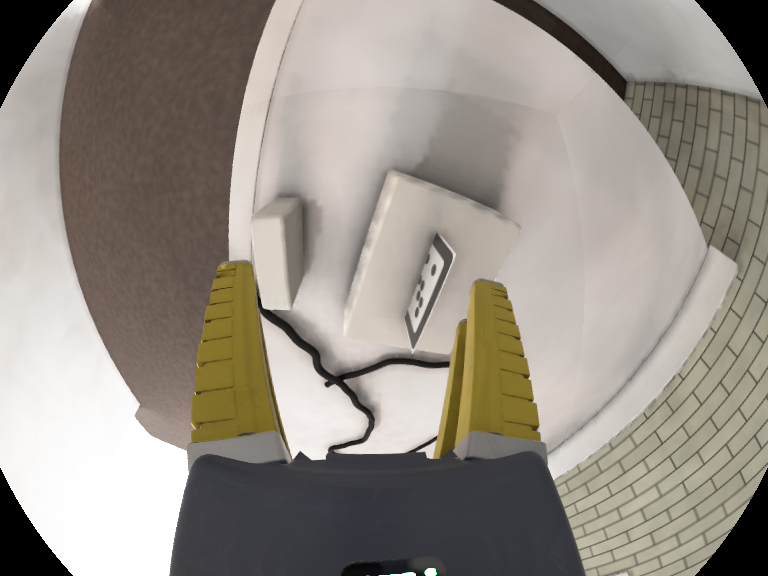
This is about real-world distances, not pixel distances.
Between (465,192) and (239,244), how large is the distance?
253 mm

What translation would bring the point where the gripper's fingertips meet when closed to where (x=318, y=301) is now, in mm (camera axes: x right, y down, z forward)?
(-67, 9, 156)

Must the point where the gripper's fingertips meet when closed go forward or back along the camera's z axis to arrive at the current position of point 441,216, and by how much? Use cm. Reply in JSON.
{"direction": "forward", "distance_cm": 5.7}

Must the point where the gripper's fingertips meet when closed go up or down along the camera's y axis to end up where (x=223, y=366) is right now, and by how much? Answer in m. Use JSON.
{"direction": "down", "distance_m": 0.016}

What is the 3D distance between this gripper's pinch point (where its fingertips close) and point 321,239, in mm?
140

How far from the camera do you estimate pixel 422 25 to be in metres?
0.149

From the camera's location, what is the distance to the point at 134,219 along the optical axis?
828 mm

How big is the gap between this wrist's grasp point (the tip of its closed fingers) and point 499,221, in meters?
0.148

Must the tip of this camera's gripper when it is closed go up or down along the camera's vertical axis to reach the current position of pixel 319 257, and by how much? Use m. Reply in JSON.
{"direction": "up", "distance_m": 0.041}

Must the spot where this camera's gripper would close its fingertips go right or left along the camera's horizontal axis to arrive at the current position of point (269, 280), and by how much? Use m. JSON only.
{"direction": "left", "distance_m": 0.086}

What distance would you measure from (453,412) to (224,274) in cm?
12.3

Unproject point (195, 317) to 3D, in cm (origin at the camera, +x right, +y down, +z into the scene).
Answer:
(-106.8, 16.7, 116.7)

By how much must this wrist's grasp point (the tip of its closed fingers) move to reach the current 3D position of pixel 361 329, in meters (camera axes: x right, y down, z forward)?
(-0.011, 0.035, 0.112)

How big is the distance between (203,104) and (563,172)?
1.186 metres

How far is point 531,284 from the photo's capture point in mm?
317

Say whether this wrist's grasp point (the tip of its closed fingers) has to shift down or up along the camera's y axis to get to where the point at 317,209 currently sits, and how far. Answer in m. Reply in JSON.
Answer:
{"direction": "up", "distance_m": 0.087}

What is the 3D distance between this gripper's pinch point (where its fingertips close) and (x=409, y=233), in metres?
0.089

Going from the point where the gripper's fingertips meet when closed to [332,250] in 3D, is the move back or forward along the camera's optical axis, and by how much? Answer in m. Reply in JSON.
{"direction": "forward", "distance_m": 0.123}

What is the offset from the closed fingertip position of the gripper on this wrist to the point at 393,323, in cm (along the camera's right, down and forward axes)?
(2.2, 2.9, 11.2)

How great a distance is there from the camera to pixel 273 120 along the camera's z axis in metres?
0.191
